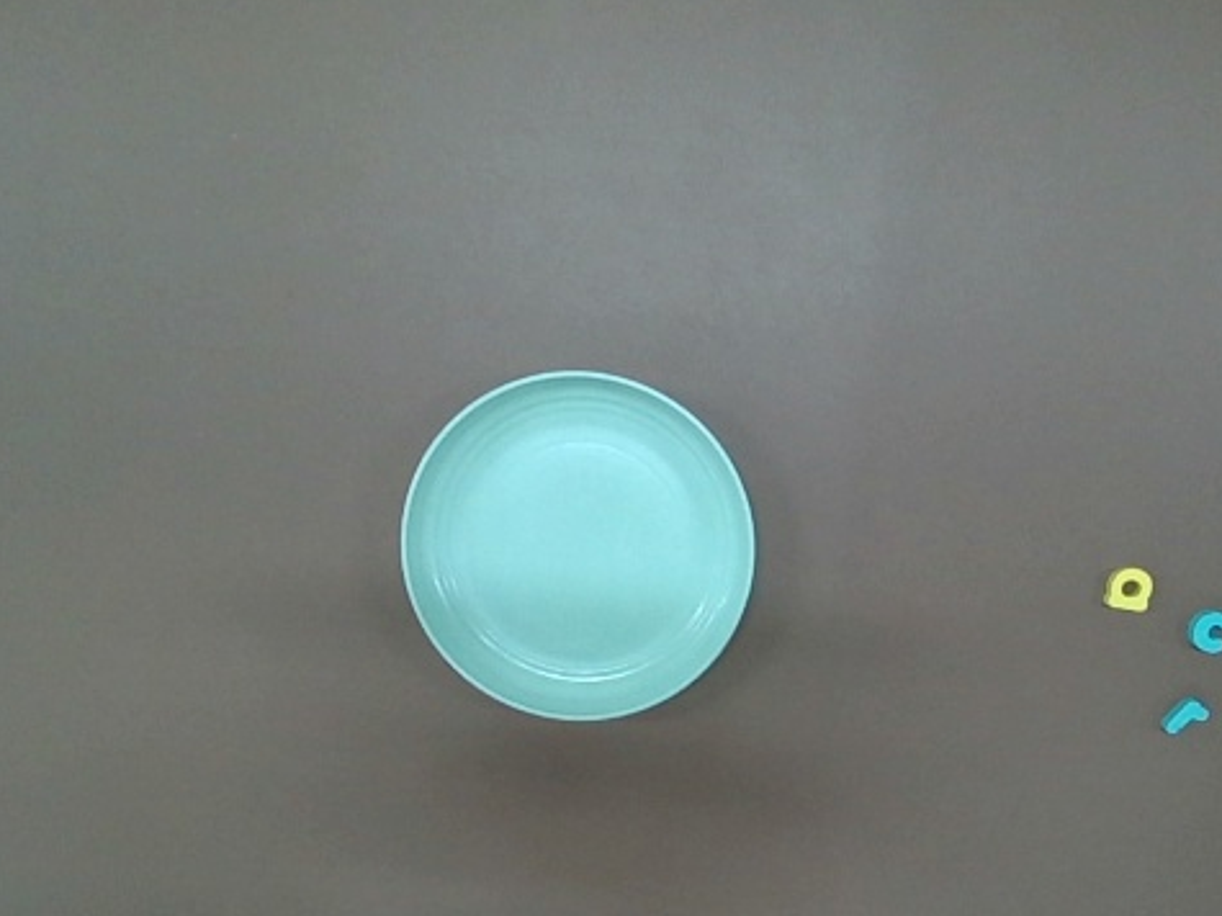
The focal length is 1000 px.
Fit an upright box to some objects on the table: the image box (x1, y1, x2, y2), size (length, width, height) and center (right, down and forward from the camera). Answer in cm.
1. mint green plate: [401, 373, 754, 720], [19.3, 19.2, 2.0], [-1.8, 5.2, 57.5] cm

